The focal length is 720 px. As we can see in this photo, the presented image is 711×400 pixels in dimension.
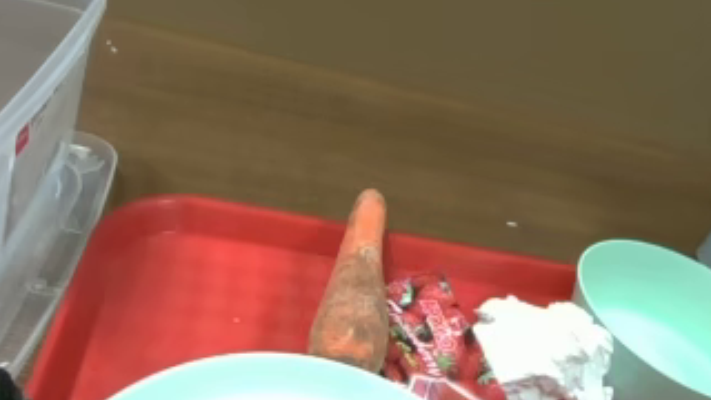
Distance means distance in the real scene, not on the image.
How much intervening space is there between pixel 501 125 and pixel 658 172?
5.83 inches

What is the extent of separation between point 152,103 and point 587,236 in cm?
31.4

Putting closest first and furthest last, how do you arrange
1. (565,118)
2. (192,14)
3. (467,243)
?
(467,243)
(192,14)
(565,118)

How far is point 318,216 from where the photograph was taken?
437 mm

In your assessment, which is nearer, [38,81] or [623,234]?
[38,81]

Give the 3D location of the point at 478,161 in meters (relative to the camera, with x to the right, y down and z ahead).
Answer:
(0.096, -0.030, 0.553)

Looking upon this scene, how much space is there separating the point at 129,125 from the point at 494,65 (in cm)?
31.1

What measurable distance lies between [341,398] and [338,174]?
0.20 metres

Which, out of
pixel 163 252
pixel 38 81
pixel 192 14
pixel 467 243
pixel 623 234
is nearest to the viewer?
pixel 38 81

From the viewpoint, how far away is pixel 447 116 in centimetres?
60.2

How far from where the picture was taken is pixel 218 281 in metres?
0.36

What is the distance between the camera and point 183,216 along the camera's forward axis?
0.39 m

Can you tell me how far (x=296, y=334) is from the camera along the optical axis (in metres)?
0.35

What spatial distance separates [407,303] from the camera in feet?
1.24

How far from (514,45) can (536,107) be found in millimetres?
65

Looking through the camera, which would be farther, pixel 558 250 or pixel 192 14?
pixel 192 14

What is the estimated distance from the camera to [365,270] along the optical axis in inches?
13.76

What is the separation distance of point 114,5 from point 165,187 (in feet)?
0.75

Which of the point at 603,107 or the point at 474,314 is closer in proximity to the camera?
the point at 474,314

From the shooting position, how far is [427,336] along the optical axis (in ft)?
1.18

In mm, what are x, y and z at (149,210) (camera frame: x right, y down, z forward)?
(-106, 5, 380)

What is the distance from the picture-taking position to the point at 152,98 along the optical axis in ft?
1.65

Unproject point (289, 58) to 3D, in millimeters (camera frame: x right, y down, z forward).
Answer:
(-54, -119, 605)
